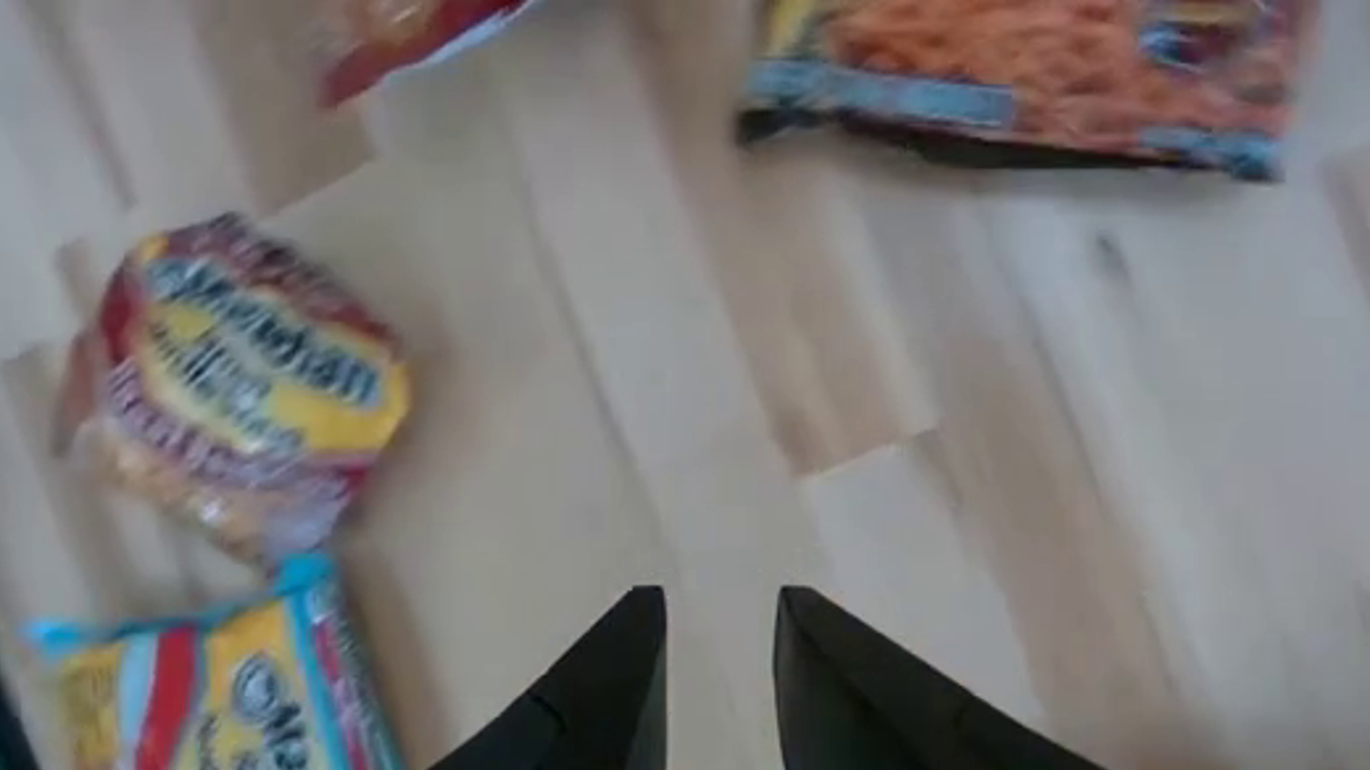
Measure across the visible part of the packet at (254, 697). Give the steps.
Actual size: about 10.8 cm
Edge pixels: (71, 744), (368, 668)
Size in the image = sqrt((368 - 71)^2 + (744 - 668)^2) = 307 px
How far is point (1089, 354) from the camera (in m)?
0.24
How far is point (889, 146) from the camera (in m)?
0.24
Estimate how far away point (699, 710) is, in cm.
27.4
